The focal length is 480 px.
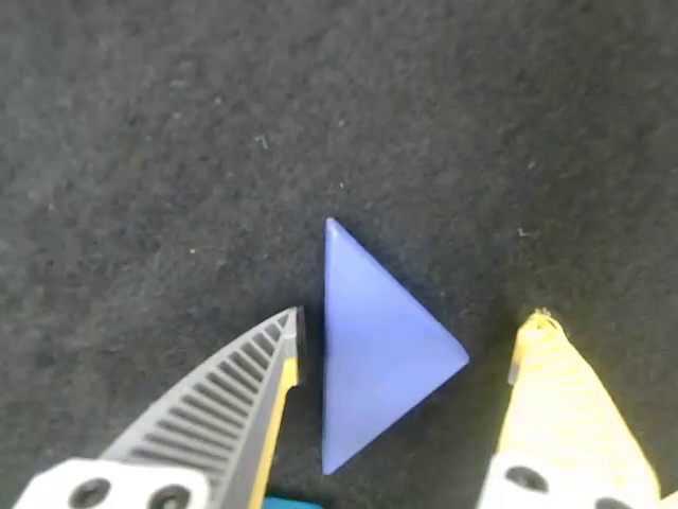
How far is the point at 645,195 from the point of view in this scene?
0.120 metres

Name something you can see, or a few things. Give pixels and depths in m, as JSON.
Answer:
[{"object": "purple triangle", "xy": [372, 354], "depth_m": 0.115}]

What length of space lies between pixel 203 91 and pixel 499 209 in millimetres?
72

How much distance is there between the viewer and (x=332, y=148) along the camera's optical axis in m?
0.106

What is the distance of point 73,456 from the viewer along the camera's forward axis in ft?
0.402

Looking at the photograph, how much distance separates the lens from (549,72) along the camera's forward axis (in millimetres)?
106

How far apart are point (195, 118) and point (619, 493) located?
0.099 m

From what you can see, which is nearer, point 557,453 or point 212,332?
point 557,453

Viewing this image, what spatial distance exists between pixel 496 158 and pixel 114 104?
0.083m

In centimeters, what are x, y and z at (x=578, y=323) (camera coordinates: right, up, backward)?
(6.7, -2.0, -12.8)

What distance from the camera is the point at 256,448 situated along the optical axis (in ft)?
0.286

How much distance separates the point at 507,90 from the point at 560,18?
0.018m

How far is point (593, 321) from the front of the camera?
12.9 centimetres

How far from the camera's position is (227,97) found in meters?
0.100

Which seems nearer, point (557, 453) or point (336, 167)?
point (557, 453)

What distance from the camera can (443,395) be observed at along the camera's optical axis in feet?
0.426

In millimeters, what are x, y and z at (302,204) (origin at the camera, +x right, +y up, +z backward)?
(-6, 10, -109)

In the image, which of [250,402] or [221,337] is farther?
[221,337]
